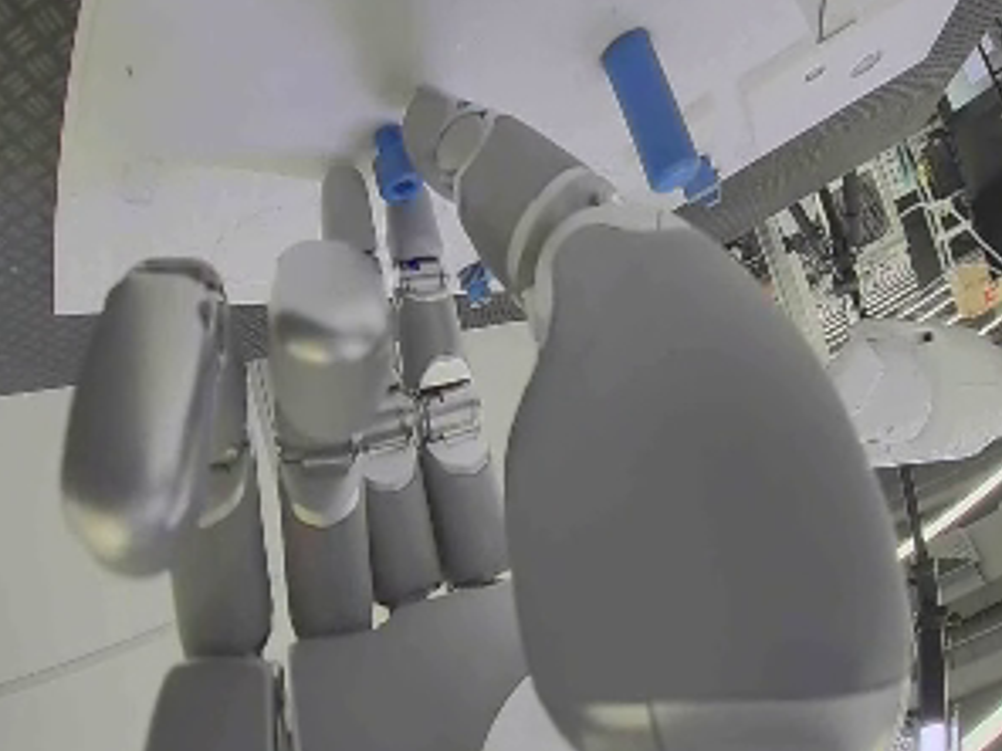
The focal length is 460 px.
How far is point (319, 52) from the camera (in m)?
0.10
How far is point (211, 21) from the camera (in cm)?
7.6
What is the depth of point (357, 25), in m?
0.10
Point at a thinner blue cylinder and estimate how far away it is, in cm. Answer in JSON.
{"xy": [658, 130], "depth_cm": 12.1}
